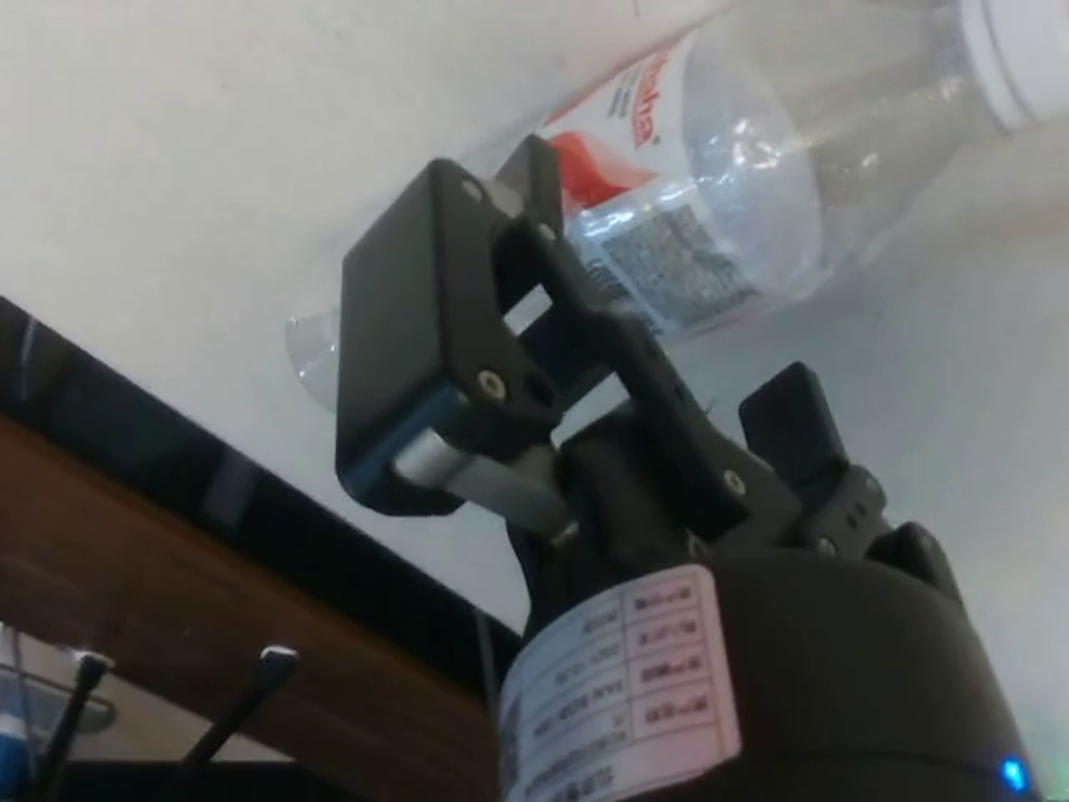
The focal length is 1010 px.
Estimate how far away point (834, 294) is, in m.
0.323
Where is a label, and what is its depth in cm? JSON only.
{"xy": [640, 221], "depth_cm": 23.3}
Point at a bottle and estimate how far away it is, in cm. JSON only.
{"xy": [732, 171], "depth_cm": 22.0}
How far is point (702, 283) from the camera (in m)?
0.239
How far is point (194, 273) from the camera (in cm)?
38.1
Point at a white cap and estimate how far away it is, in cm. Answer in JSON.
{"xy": [1014, 37], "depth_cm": 19.6}
